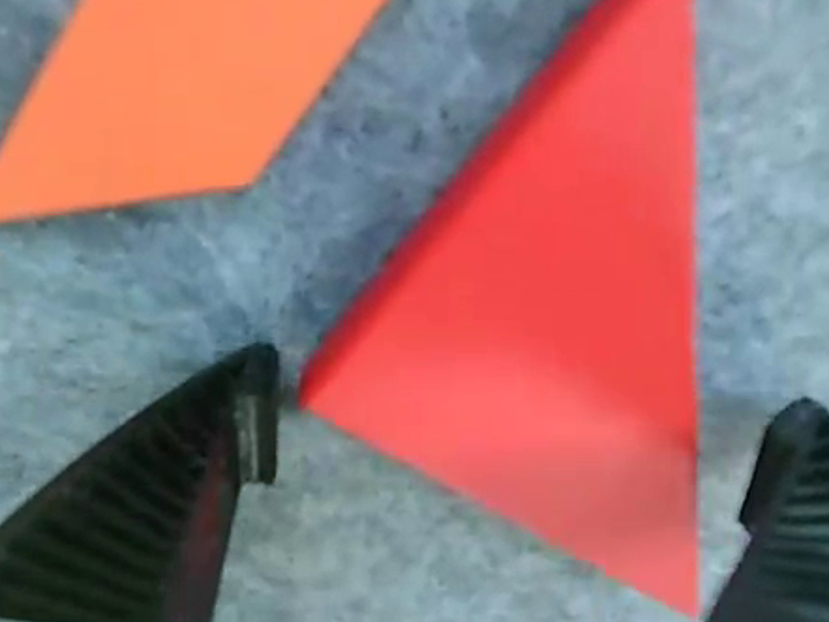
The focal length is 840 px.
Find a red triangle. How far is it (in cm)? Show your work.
Position in the image: (512, 356)
Edge pixels: (380, 276), (693, 273)
Size in pixels = sqrt((693 - 380)**2 + (276 - 273)**2) = 313 px
Real size ~ 3.6 cm
Depth = focal length * real size / size in pixels = 840 * 3.6 / 313 = 9.7 cm
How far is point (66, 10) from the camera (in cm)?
9.4
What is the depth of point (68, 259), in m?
0.109
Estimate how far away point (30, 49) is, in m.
0.096
